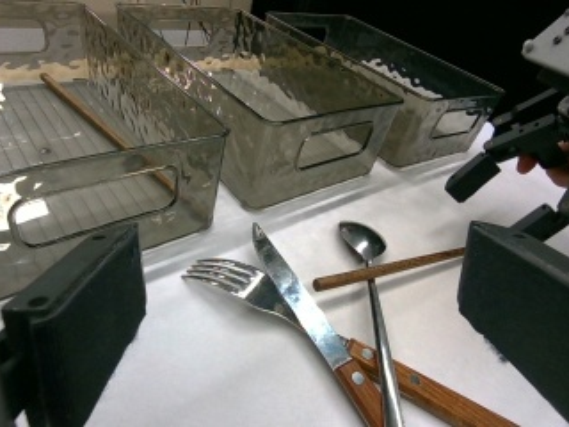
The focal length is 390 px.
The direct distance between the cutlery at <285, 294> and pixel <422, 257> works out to four inches.
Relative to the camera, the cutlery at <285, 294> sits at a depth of nine inches.
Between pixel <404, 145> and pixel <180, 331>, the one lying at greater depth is pixel <404, 145>.
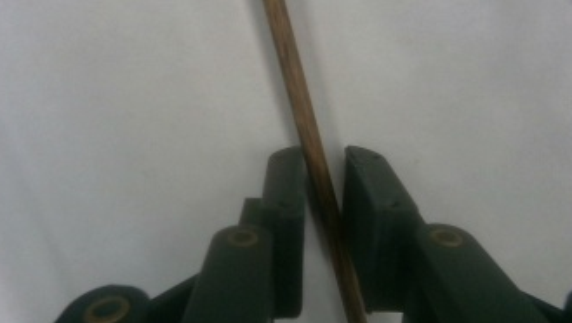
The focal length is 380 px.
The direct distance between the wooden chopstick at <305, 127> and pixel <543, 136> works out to three inches.
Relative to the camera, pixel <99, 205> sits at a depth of five inches.
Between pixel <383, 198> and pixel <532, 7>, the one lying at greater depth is pixel <532, 7>.
